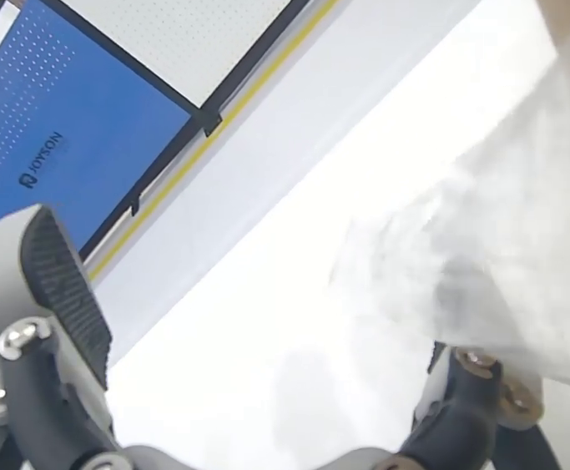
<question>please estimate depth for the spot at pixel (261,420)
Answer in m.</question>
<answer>0.219</answer>
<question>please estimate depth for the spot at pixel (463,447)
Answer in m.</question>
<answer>0.071</answer>
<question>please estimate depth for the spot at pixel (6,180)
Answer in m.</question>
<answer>2.100</answer>
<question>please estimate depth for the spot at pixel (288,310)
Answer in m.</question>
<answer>0.244</answer>
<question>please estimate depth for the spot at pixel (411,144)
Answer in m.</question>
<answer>0.239</answer>
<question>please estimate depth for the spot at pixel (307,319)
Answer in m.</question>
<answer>0.231</answer>
